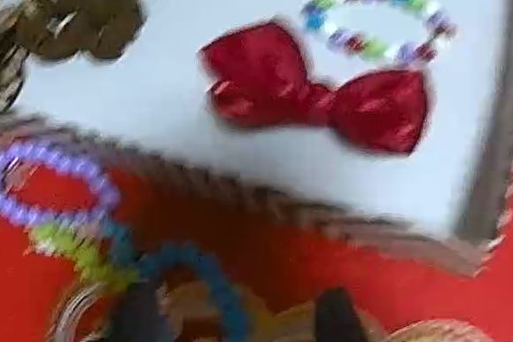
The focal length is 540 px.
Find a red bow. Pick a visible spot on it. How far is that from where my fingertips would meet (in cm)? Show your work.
Where the fingertips would meet: pixel (234, 309), depth ≈ 12.9 cm
Red bow: pixel (256, 64), depth ≈ 24.9 cm
Ahead = object depth - fingertip depth = 24.9 - 12.9 = 12.0 cm
Right of the fingertips ≈ 1.1 cm
Down from the fingertips ≈ -8.1 cm
Straight-line distance = √(ahead² + right² + down²) = √(12.0² + 1.1² + (-8.1)²) = 14.5 cm
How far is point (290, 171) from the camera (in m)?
0.24
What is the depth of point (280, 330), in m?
0.20
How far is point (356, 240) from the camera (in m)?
0.21
